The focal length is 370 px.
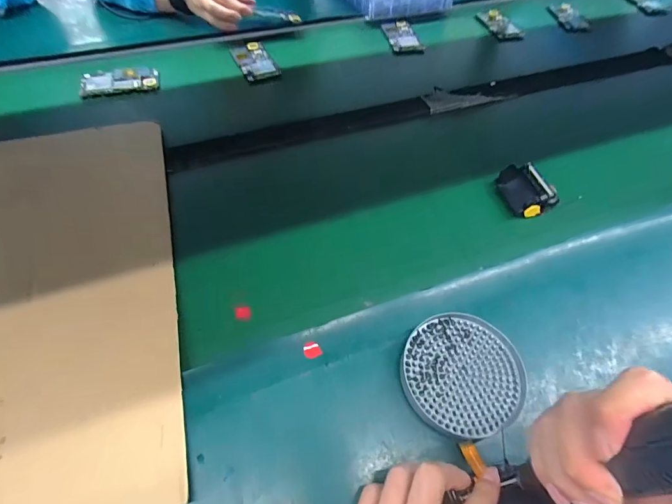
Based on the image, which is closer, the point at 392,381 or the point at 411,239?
the point at 392,381

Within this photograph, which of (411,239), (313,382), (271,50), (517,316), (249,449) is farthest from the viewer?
(271,50)

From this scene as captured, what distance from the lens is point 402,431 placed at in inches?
13.29

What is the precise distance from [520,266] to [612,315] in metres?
0.108

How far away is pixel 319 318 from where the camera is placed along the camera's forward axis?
39.7 centimetres

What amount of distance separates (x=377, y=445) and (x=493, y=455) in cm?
10.0

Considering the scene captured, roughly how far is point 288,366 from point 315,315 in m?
0.061

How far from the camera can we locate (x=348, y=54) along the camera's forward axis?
83.3 centimetres

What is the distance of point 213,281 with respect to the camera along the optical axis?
0.417 m

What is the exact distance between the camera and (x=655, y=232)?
0.473 metres

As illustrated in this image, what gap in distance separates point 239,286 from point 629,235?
0.481 meters

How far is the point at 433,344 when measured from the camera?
1.219 feet

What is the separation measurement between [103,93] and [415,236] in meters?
0.556

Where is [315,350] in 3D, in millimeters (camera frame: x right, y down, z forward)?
(-21, 100, 371)

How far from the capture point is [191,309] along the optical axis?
0.395 m

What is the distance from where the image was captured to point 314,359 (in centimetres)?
36.8

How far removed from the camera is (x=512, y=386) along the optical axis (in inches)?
13.89

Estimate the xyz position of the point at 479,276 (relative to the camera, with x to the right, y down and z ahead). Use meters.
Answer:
(0.166, 0.029, 0.429)

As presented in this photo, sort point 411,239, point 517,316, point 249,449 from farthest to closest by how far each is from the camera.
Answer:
point 411,239 → point 517,316 → point 249,449

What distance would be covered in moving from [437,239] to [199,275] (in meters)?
0.298

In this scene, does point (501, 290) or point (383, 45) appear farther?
point (383, 45)

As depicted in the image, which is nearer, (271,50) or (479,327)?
(479,327)

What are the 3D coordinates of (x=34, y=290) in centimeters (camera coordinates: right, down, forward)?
(-39.4, 5.0, 48.0)
